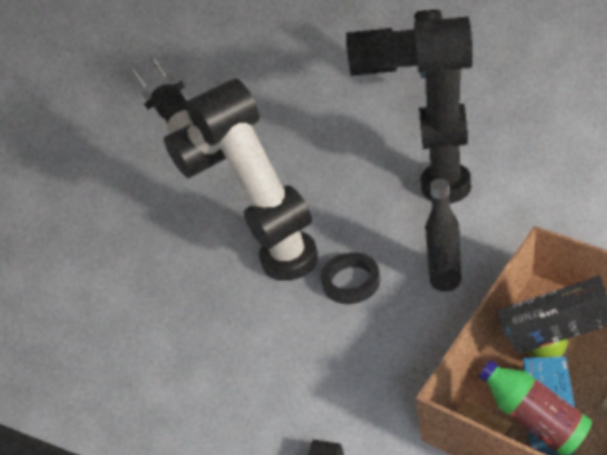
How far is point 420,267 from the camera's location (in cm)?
134.4

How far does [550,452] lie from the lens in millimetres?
1006

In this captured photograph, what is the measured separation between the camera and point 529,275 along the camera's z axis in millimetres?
1259

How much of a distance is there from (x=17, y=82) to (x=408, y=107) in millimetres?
1084

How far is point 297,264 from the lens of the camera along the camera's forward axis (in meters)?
1.36

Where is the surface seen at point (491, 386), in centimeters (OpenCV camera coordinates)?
(25.8, 21.8, 95.0)

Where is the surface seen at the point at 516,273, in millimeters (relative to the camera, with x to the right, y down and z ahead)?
(365, 78, 1191)

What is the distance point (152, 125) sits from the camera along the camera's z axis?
1848 mm

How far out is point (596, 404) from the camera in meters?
1.06

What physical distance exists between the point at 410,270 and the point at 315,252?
0.18 m

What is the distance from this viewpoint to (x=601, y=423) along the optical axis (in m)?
1.03

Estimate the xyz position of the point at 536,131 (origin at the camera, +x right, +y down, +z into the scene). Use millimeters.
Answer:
(526, -218, 1578)

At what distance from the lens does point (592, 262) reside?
116.3 cm

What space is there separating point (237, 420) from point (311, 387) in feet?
0.42

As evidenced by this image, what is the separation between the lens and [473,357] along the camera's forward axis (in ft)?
3.75
